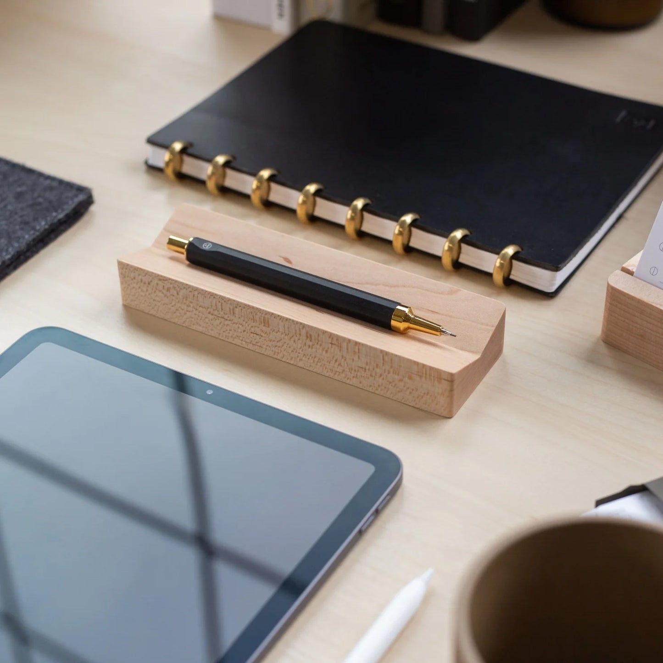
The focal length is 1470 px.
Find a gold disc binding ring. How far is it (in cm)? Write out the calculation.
Position in the image: (355, 217)
Opposite edges: (351, 236), (360, 198)
Size in pixels = √((360 − 351)² + (236 − 198)²) = 39 px
True size ≈ 1.9 cm
Depth = focal length × true size ÷ size in pixels = 1470 × 1.9 ÷ 39 = 71.6 cm
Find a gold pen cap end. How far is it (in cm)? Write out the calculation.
Position in the image: (415, 323)
Opposite edges: (392, 315), (454, 335)
Size in pixels = √((454 − 392)² + (335 − 315)²) = 65 px
True size ≈ 2.8 cm
Depth = focal length × true size ÷ size in pixels = 1470 × 2.8 ÷ 65 = 63.3 cm
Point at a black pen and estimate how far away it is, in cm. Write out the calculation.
Position in the image: (304, 287)
Opposite edges: (169, 241), (454, 335)
Size in pixels = √((454 − 169)² + (335 − 241)²) = 300 px
True size ≈ 13.1 cm
Depth = focal length × true size ÷ size in pixels = 1470 × 13.1 ÷ 300 = 64.2 cm
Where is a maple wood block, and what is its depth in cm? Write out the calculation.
Position in the image: (317, 327)
Opposite edges: (118, 260), (494, 361)
Size in pixels = √((494 − 118)² + (361 − 260)²) = 389 px
True size ≈ 17.0 cm
Depth = focal length × true size ÷ size in pixels = 1470 × 17.0 ÷ 389 = 64.2 cm
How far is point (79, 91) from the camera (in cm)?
84.0
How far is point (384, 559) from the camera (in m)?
0.564
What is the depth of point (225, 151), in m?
0.754
